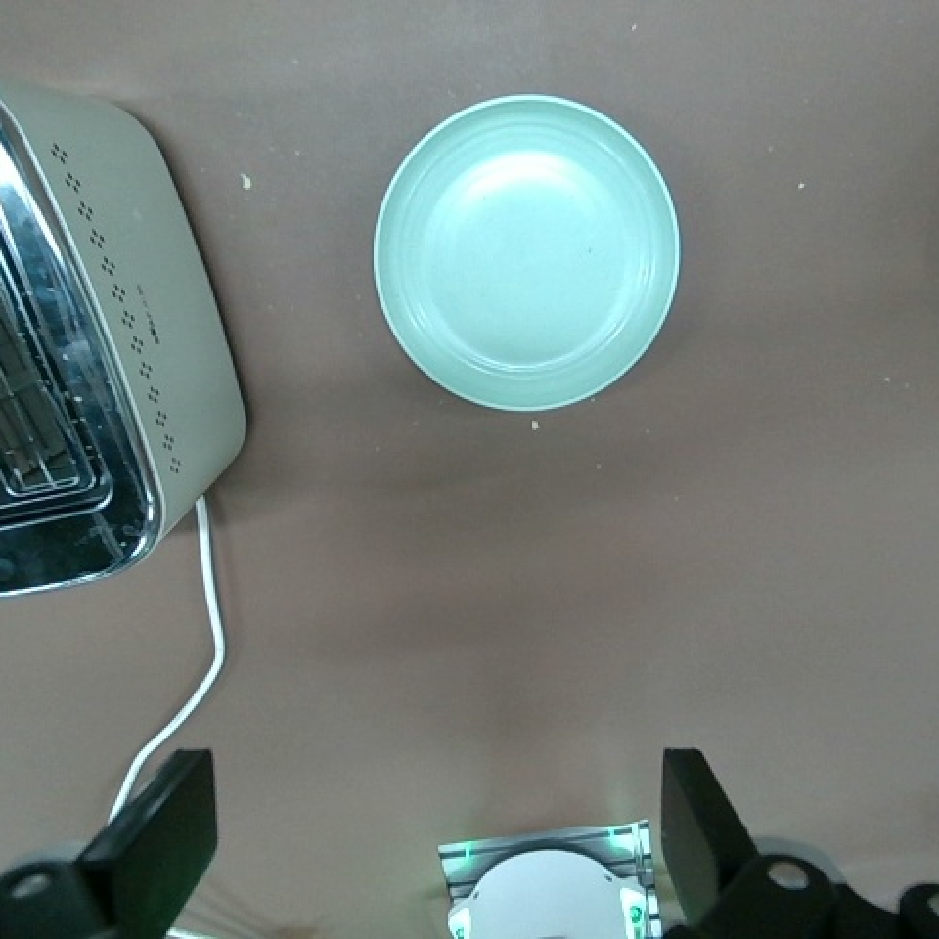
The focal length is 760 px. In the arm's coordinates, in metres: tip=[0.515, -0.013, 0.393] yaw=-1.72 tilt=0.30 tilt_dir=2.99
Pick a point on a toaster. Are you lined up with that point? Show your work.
Toaster: pixel (24, 233)
Where the gripper would land: (472, 353)
Error right in the picture: about -0.192 m
Error up in the picture: about 0.099 m
Picture right, in the arm's axes = (cos(yaw), sin(yaw)) = (cos(-1.72), sin(-1.72)) = (-0.149, -0.989)
Picture up, in the arm's axes = (-sin(yaw), cos(yaw)) = (0.989, -0.149)
Move = error right * picture right + error up * picture up = -0.192 * (-0.149, -0.989) + 0.099 * (0.989, -0.149) = (0.127, 0.175) m
Target = tip + move = (0.515, -0.013) + (0.127, 0.175) = (0.642, 0.162) m
Distance to move = sqrt(0.127^2 + 0.175^2) = 0.216 m
Lined up (within 0.02 m)? 0.216 >= 0.02, so no
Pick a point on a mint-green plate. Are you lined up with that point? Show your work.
Mint-green plate: pixel (529, 229)
Where the gripper would land: (472, 353)
Error right in the picture: about 0.039 m
Error up in the picture: about 0.082 m
Picture right, in the arm's axes = (cos(yaw), sin(yaw)) = (cos(-1.72), sin(-1.72)) = (-0.149, -0.989)
Picture up, in the arm's axes = (-sin(yaw), cos(yaw)) = (0.989, -0.149)
Move = error right * picture right + error up * picture up = 0.039 * (-0.149, -0.989) + 0.082 * (0.989, -0.149) = (0.075, -0.051) m
Target = tip + move = (0.515, -0.013) + (0.075, -0.051) = (0.590, -0.064) m
Distance to move = sqrt(0.075^2 + (-0.051)^2) = 0.091 m
Lined up (within 0.02 m)? 0.091 >= 0.02, so no
